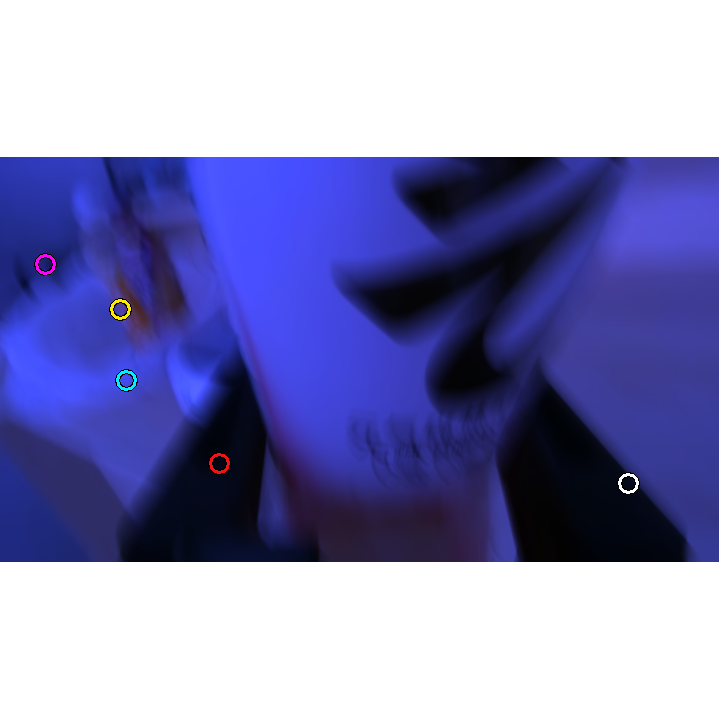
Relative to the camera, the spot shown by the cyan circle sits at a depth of 53.0 cm.
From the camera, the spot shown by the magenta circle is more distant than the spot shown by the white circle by 95.4 cm.
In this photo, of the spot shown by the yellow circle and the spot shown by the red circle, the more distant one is the spot shown by the yellow circle.
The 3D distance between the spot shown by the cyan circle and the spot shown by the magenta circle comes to 75.1 cm.
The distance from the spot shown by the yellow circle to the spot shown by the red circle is 65.0 cm.
